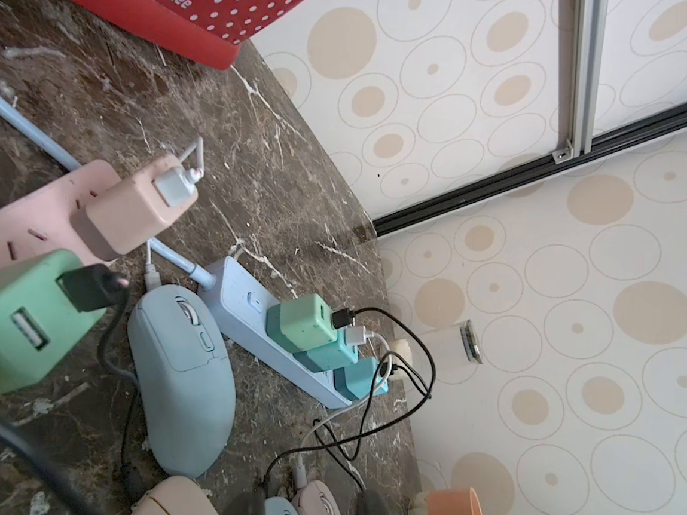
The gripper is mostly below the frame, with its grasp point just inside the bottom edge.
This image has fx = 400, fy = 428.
sideways alignment to the green adapter at x=14, y=319:
8.3 centimeters left
the blue mouse at x=173, y=332 left or right of hand:
left
the green adapter at x=14, y=319 forward offset from fingertips along the tool axis:
3.5 centimeters
forward gripper travel left to the blue mouse at x=173, y=332:
13.3 centimeters
